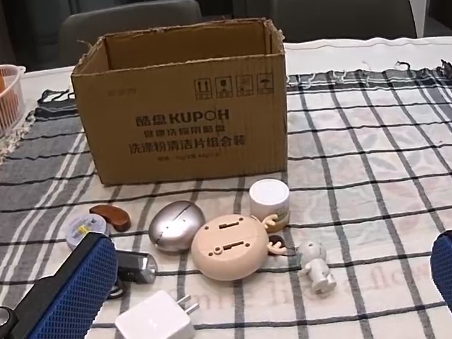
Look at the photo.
breadth of the beige round toy:
69 mm.
further back: the small white figurine at 313,253 or the white charger plug:
The small white figurine.
the small white figurine at 313,253 / the white charger plug at 154,326 distance:
150 mm.
